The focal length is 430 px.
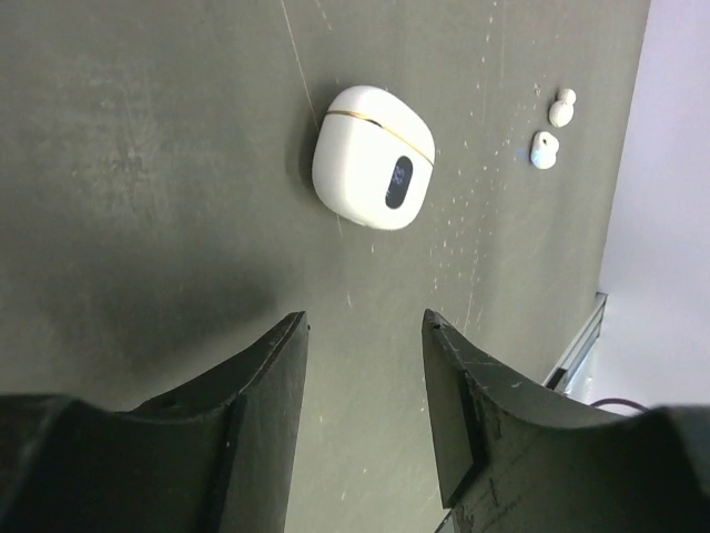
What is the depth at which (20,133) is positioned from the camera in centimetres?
8.8

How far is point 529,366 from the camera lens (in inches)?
17.12

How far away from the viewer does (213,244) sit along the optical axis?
0.129 metres

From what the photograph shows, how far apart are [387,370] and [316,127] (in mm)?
128

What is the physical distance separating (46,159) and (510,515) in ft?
0.370

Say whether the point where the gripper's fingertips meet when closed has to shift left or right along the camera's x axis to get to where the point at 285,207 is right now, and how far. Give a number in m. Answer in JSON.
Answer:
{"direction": "left", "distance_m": 0.026}

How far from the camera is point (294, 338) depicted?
125 mm

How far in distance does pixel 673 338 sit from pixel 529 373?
13.88 inches

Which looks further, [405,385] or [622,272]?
[622,272]

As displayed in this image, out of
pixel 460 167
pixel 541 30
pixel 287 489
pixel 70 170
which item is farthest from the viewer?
pixel 541 30

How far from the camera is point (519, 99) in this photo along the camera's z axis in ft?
0.895

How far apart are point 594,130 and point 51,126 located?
0.457 meters

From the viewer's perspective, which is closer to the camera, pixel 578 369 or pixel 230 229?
pixel 230 229

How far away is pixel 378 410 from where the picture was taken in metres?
0.225

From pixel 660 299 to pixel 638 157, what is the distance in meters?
0.211

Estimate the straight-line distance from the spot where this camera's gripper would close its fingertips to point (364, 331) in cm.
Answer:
5.0

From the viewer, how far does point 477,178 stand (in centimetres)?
25.1

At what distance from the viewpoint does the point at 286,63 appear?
5.26 inches

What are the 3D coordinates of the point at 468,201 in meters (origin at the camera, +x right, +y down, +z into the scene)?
(0.062, -0.038, 0.250)

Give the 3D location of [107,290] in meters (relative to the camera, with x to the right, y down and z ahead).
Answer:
(-0.064, 0.006, 0.108)

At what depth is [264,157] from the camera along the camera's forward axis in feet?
0.445

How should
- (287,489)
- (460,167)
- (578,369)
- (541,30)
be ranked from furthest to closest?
(578,369), (541,30), (460,167), (287,489)

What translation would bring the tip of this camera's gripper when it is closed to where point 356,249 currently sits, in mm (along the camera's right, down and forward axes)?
(-3, -27, 31)

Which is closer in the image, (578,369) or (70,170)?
(70,170)

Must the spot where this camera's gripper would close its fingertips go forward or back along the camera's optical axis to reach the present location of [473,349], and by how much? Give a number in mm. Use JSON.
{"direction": "back", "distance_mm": 41}

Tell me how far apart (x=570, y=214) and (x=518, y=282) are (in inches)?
4.99

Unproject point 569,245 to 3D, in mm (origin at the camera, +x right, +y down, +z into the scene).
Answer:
(217, -22, 447)
